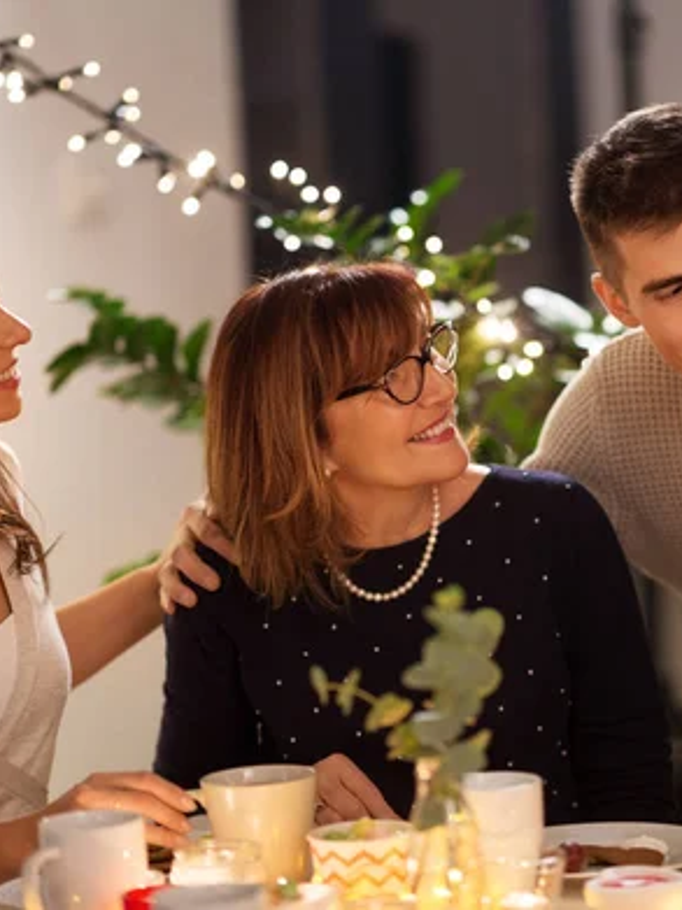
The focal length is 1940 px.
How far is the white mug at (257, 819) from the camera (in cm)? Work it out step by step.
Edges: (195, 795), (316, 795)
True size ≈ 11.4 cm
Size in pixels = 316 - 195 = 121 px
Distance = focal length * true size / size in pixels = 1940 * 11.4 / 121 = 182.8 cm
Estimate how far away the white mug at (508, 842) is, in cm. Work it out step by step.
Edges: (495, 771), (502, 898)
True size ≈ 11.0 cm
Size in pixels = sqrt((502 - 495)^2 + (898 - 771)^2) = 127 px
Distance = focal length * true size / size in pixels = 1940 * 11.0 / 127 = 168.0 cm
